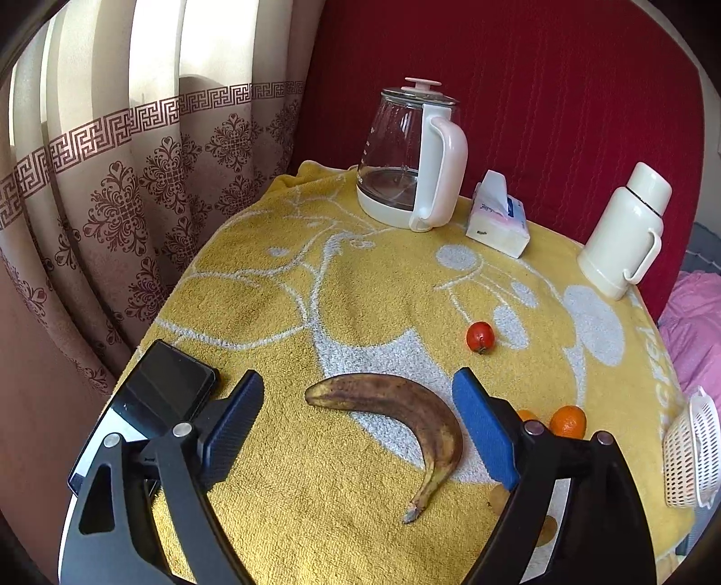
| camera proximity the surface at (x=410, y=272) vs the surface at (x=372, y=480) | surface at (x=372, y=480) |
| range to the surface at (x=481, y=130) (cm) | 71 |
| the surface at (x=577, y=395) camera distance (cm) | 21 |
| the surface at (x=245, y=350)–the surface at (x=442, y=177) distance (cm) | 26 |
| camera-to-surface at (x=432, y=77) distance (cm) | 66 |
